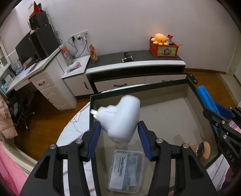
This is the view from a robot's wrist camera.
The real-world distance between the dark flashlight at (127, 59) and the orange cap at (64, 49) is approximately 769 mm.
The real-world distance between the low cabinet at (135, 63) and the red crate at (164, 50) is approximately 408 mm.
The real-world distance between pixel (73, 57) and the tray at (139, 89) is approximately 1234 mm.
The real-world distance between the wall sockets at (79, 36) and the snack bag at (93, 53) is approximately 324 mm.
The real-world distance between pixel (196, 103) and the floss box at (126, 172) is approximately 242 mm.
The real-world distance between pixel (52, 81) and pixel (122, 74) is approximately 749 mm.
The image puts the orange cap at (64, 49) at a depth of 881 mm.
